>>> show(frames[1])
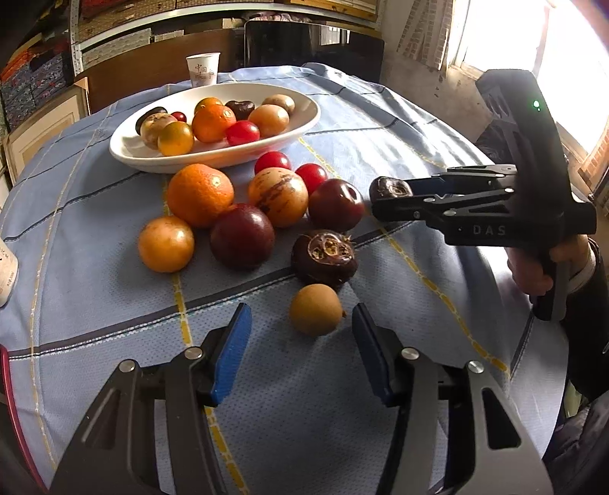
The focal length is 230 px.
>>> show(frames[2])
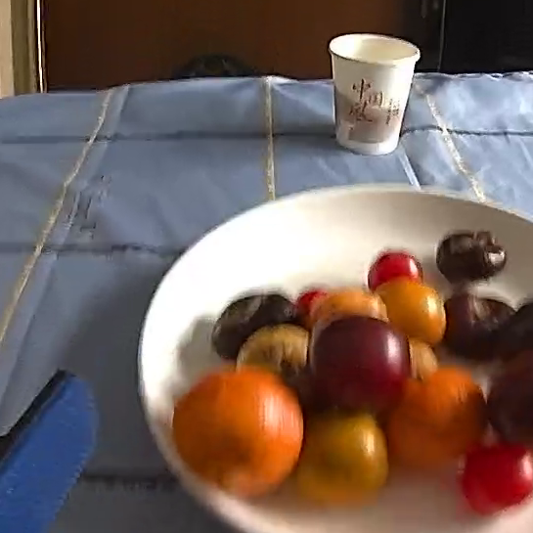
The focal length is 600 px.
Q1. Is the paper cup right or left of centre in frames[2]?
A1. Right.

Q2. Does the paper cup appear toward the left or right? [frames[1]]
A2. Left.

